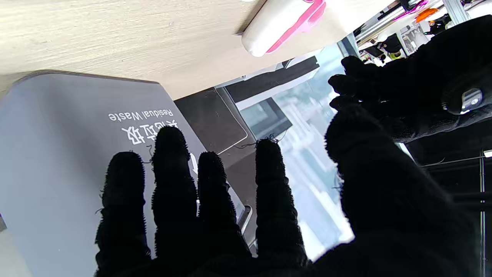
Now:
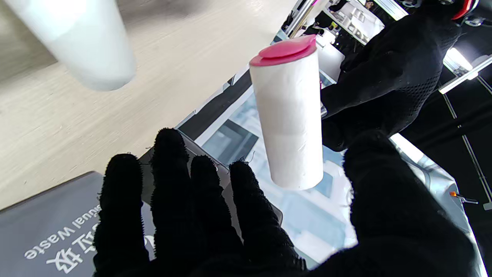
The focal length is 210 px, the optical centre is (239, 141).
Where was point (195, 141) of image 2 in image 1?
[236, 104]
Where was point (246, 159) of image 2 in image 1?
[276, 137]
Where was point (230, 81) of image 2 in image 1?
[284, 63]
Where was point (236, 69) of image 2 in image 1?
[296, 55]
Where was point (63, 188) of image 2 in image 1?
[139, 84]
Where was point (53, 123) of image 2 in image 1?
[169, 17]
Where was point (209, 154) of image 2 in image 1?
[244, 120]
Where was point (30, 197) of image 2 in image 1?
[116, 77]
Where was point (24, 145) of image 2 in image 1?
[144, 24]
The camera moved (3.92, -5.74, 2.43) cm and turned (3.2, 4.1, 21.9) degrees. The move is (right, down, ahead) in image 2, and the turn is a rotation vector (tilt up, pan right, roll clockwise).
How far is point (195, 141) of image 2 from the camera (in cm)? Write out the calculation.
Match in image 1: (236, 104)
Lens distortion: small
With the camera's turn undone = (236, 104) rotated by (-3.2, -4.1, -21.9) degrees = (210, 122)
Shift in y = 122 - 141 = -19 px
Pixels from centre = 122 - 141 = -19 px
Depth = (focal length * move down - pixels from centre * move ahead) / shift = (210 * (-5.74) - (-19) * 2.43) / (-19) = (-1205.4 - (-46.17)) / (-19) = -1159.23 / (-19) = 61.0 cm
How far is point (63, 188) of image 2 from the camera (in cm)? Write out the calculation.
Match in image 1: (139, 84)
Lens distortion: small
With the camera's turn undone = (139, 84) rotated by (-3.2, -4.1, -21.9) degrees = (109, 139)
Shift in y = 139 - 188 = -49 px
Pixels from centre = 139 - 141 = -2 px
Depth = (focal length * move down - pixels from centre * move ahead) / shift = (210 * (-5.74) - (-2) * 2.43) / (-49) = (-1205.4 - (-4.86)) / (-49) = -1200.54 / (-49) = 24.5 cm
